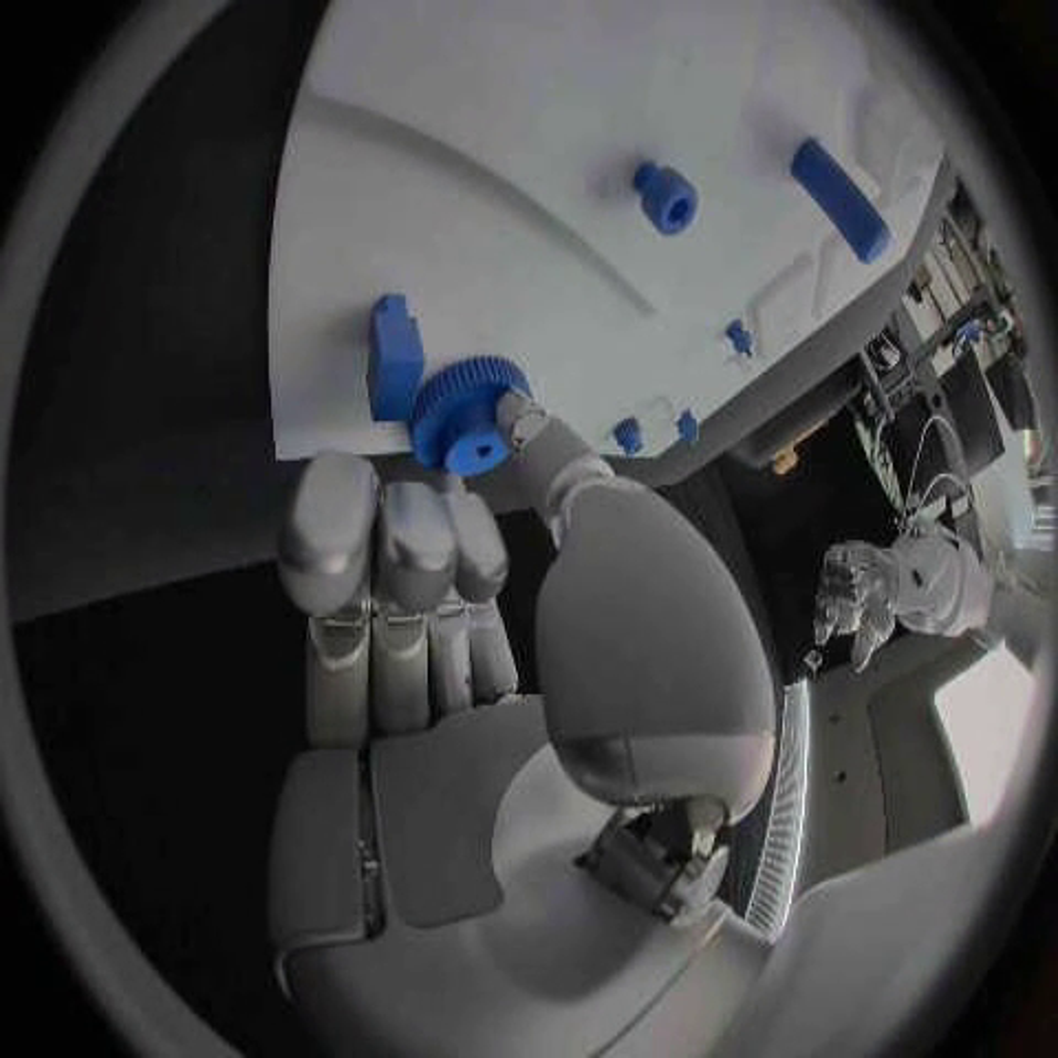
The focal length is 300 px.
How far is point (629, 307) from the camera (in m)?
0.11
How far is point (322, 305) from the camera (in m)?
0.07
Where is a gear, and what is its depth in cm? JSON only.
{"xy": [466, 413], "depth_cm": 12.2}
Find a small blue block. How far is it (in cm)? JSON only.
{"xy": [393, 351], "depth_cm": 6.6}
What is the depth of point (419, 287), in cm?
7.6
